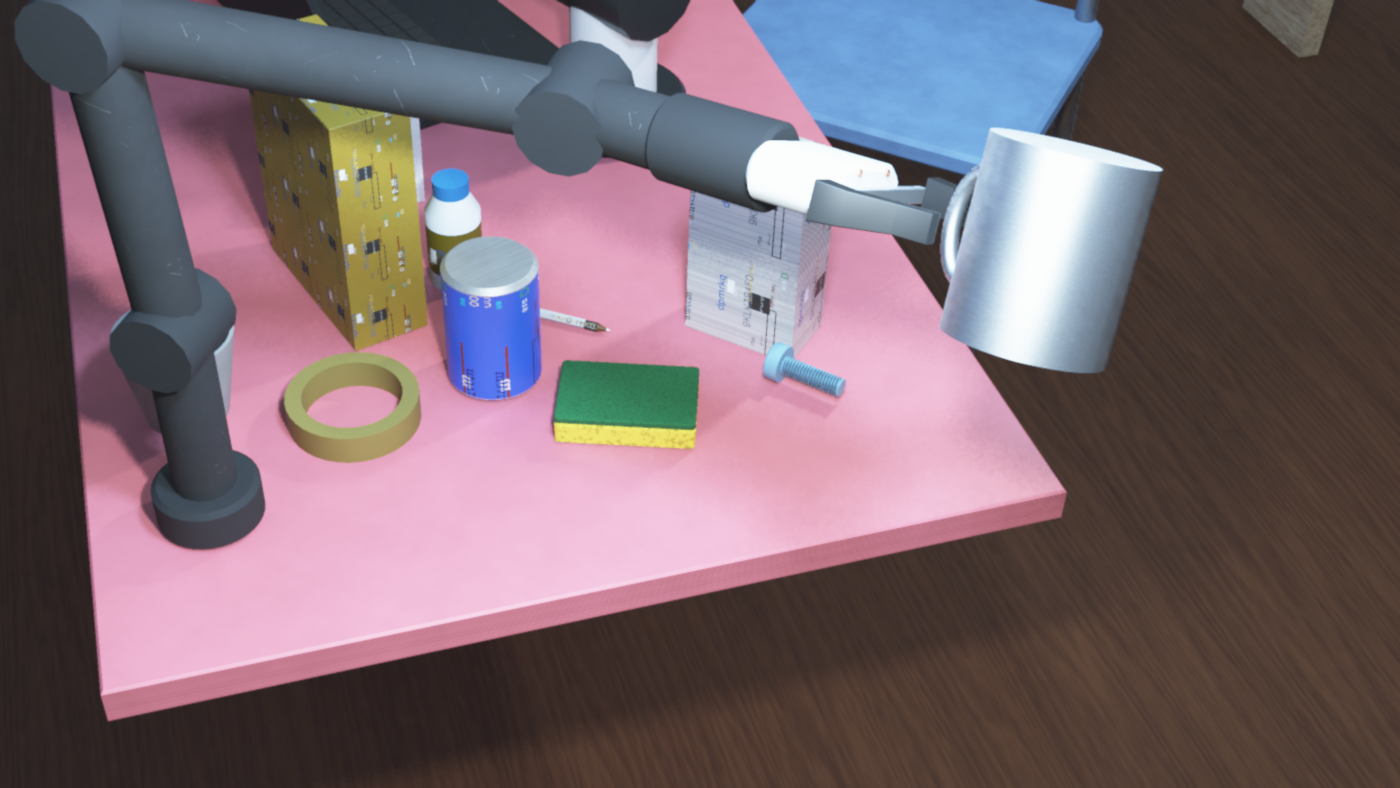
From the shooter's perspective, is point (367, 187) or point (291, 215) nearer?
point (367, 187)

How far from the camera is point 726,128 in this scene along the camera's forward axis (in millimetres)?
988

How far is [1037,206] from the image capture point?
0.872m

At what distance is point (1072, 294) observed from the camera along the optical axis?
0.880 meters

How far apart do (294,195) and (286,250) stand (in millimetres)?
86

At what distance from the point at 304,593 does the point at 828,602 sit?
104.3 cm

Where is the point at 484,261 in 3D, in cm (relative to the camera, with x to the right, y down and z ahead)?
(-16.3, -10.0, 132.8)

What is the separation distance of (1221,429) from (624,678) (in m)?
0.932

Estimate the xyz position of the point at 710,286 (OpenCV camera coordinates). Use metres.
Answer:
(0.008, -0.086, 1.413)

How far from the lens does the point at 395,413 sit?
1.323 m

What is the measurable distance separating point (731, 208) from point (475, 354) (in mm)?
226

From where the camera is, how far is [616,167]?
162.9cm

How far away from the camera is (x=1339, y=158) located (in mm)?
2964

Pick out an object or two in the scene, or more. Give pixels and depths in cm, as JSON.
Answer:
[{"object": "can", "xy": [491, 317], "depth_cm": 131.6}]

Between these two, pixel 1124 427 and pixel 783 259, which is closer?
pixel 783 259

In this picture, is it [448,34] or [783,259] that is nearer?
[783,259]

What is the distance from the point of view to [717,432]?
135.5cm

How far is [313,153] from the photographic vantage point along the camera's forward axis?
1.327 meters
